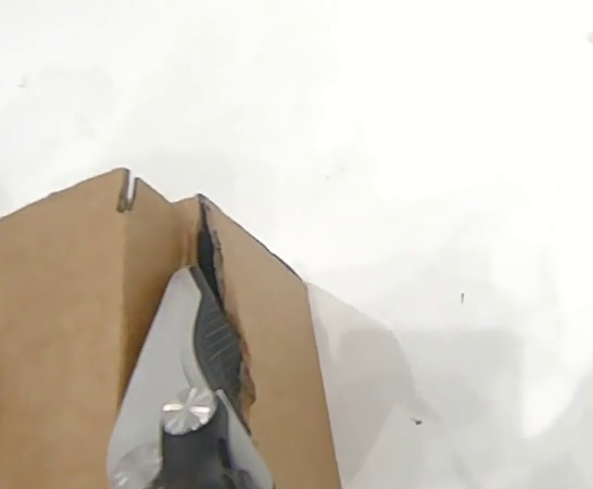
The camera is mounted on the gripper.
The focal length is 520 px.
<question>How far back from the lens is the spot at pixel 59,42 in millimeters?</question>
<answer>307</answer>
<question>How far back from the lens is the spot at pixel 121,419 in millimeters?</question>
<answer>97</answer>
<question>How far back from the lens is the spot at pixel 367,437 in millimeters?</question>
<answer>184</answer>
<question>How far back from the lens is the spot at pixel 276,93 in millimeters?</question>
<answer>254</answer>
<question>How far back from the lens is the spot at pixel 500,126 in millimeters?</question>
<answer>213</answer>
<question>How far back from the lens is the spot at pixel 480,388 in millimeters?</question>
<answer>177</answer>
<question>What's the depth of the spot at pixel 191,175 in this frame in millimeters?</question>
<answer>249</answer>
<question>What distance separates the spot at pixel 500,126 from the spot at pixel 191,175 in millimeters?</question>
<answer>137</answer>
